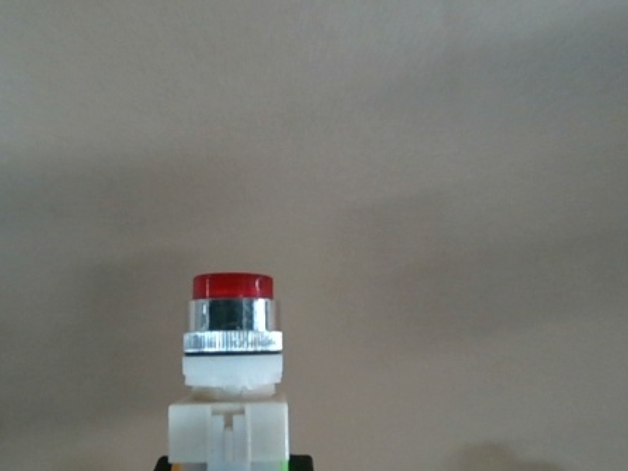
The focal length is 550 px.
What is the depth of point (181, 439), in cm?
14.5
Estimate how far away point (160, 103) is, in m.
0.238
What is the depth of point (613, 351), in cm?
29.2
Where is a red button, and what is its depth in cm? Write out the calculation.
Location: (213, 285)
Edges: (194, 285), (273, 285)
Span in pixels = 273 - 194 = 79 px
True span ≈ 2.2 cm
Distance from the camera = focal length * true span / span in pixels = 550 * 2.2 / 79 = 15.3 cm
